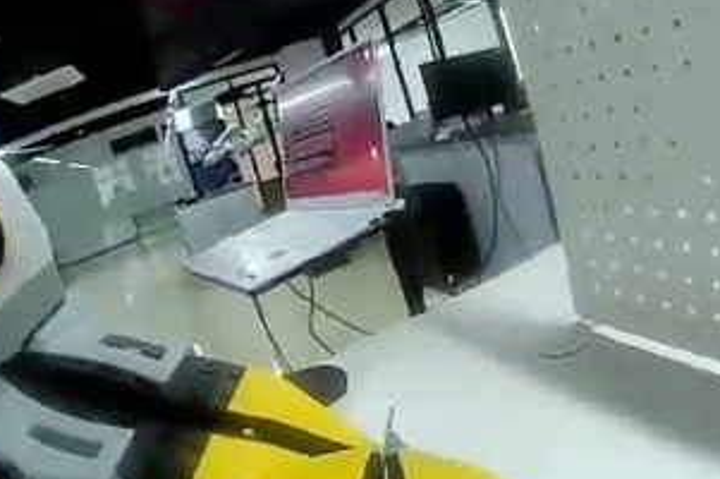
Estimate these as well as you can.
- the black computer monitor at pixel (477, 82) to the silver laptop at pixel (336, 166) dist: 87.5in
